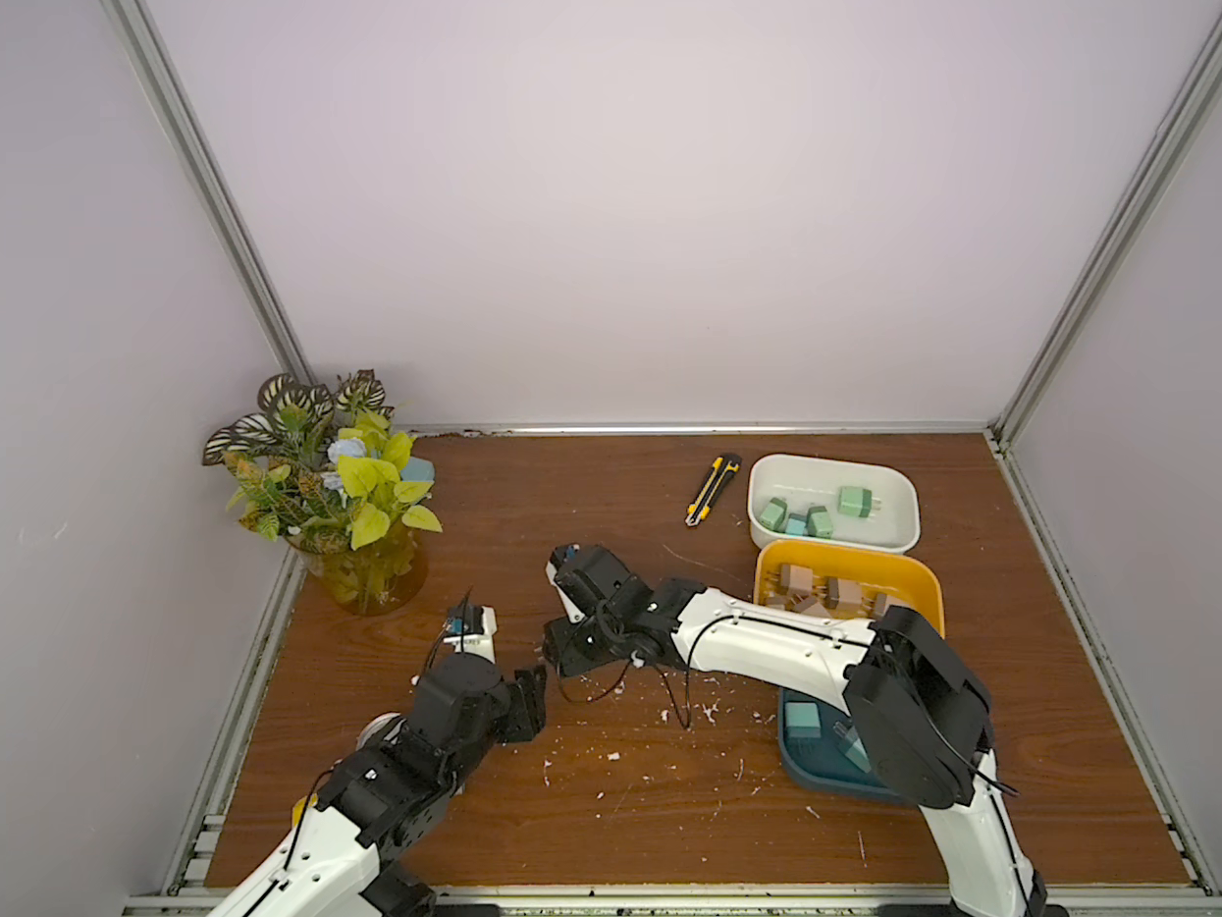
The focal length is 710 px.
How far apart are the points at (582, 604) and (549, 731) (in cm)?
26.5
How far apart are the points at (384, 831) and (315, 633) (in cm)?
52.6
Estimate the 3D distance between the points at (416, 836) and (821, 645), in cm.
35.9
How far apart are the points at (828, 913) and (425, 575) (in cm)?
68.0
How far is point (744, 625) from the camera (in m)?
0.609
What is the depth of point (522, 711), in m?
0.714
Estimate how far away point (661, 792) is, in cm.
85.1
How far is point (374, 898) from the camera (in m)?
0.647
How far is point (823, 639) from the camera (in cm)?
55.8
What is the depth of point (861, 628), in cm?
55.1
